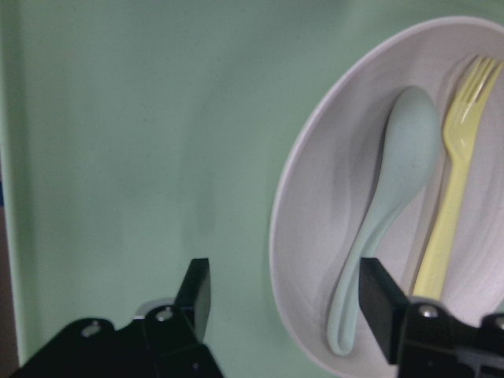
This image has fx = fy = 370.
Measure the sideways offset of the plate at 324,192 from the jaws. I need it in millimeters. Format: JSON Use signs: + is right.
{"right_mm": 22}
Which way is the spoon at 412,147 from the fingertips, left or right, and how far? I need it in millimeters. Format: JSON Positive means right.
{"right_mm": 67}
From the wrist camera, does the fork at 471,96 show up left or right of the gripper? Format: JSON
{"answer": "right"}
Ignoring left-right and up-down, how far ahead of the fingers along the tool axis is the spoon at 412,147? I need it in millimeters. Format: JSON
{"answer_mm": 44}
